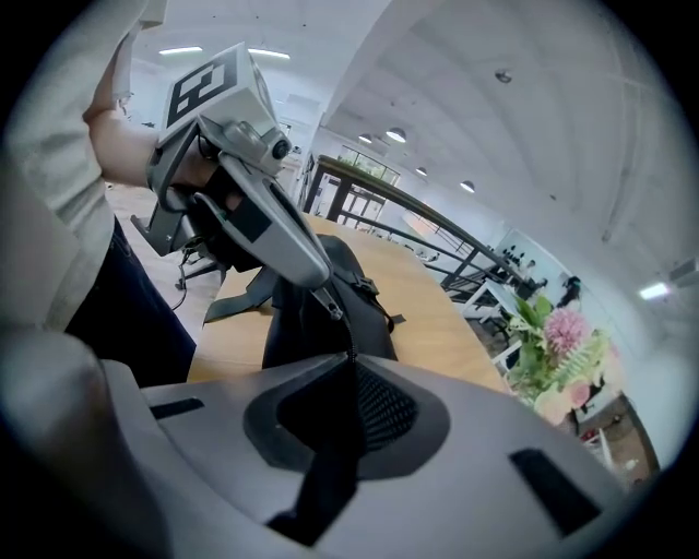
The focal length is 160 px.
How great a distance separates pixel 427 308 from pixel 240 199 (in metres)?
0.57

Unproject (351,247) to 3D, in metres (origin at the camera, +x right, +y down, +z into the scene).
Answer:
(0.000, -0.110, 0.631)

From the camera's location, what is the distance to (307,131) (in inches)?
152.64

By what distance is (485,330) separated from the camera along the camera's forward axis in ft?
7.39

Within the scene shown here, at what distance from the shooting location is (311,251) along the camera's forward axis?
10.3 centimetres

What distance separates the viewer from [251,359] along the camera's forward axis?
0.21 metres

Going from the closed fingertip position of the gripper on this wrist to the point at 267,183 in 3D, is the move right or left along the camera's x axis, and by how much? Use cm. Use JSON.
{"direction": "left", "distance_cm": 5.5}

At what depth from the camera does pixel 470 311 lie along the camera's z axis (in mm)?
2268

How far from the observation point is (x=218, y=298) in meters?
0.26

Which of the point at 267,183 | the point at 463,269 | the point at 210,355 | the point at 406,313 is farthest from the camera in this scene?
the point at 463,269

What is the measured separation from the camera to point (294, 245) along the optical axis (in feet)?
0.31

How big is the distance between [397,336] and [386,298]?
5.02 inches

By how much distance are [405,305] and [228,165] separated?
0.50 metres

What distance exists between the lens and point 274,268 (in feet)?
0.32

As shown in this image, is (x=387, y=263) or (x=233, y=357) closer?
(x=233, y=357)

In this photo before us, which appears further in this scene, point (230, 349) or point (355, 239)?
point (355, 239)

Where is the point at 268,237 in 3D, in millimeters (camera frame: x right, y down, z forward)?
(-48, -22, 88)

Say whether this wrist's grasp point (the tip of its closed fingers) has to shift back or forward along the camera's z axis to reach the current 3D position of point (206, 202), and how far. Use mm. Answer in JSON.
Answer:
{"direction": "back", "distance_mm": 28}

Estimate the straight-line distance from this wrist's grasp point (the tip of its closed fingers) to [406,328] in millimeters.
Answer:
346

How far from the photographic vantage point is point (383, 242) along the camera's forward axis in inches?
32.63

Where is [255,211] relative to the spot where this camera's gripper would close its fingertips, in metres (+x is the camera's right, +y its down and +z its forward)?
(-0.047, -0.089, -0.026)

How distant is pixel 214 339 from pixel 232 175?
0.837 ft

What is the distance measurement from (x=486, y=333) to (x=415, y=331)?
283.6 centimetres

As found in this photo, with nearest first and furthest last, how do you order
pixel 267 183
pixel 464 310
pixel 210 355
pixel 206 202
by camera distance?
pixel 206 202 < pixel 267 183 < pixel 210 355 < pixel 464 310

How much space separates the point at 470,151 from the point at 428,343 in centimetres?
586.2

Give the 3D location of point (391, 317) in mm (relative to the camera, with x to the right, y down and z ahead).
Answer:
(105, 108, 414)
